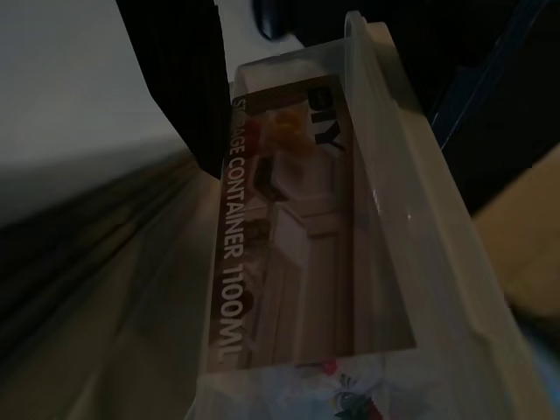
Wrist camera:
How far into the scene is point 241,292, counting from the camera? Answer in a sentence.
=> The distance between the lens and point 241,292 is 70 mm.
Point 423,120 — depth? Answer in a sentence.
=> The z-distance from the camera to point 423,120 is 72 mm.
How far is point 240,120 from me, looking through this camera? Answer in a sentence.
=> Point 240,120 is at a depth of 97 mm.
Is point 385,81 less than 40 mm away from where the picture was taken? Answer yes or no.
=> no
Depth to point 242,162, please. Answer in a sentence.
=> From the lens, point 242,162 is about 87 mm away.
